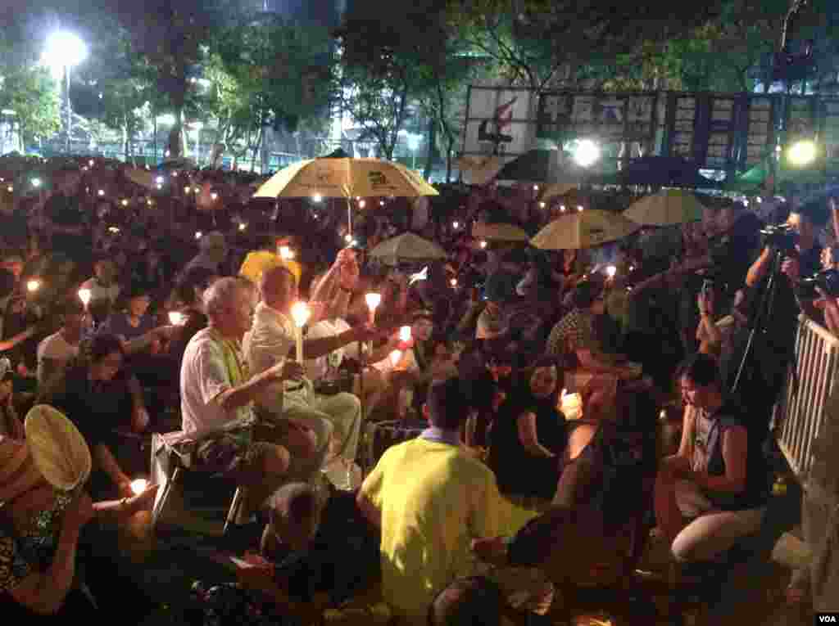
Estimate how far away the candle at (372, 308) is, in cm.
638.3
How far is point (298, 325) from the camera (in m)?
4.953
